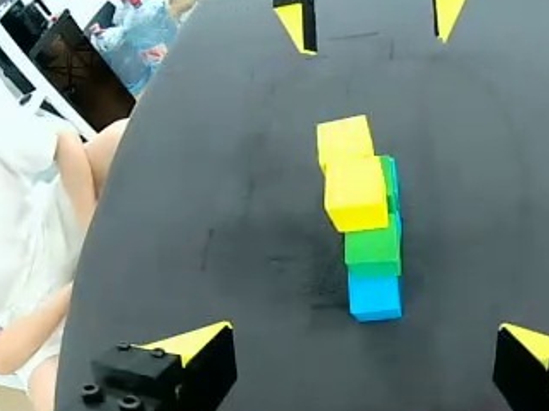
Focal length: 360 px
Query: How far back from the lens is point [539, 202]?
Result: 219 millimetres.
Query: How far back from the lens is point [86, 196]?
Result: 793 millimetres.
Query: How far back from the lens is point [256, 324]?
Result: 264 millimetres.
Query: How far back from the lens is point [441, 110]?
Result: 290 millimetres.
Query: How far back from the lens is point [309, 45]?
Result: 228 millimetres.
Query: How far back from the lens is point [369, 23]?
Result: 386 millimetres.
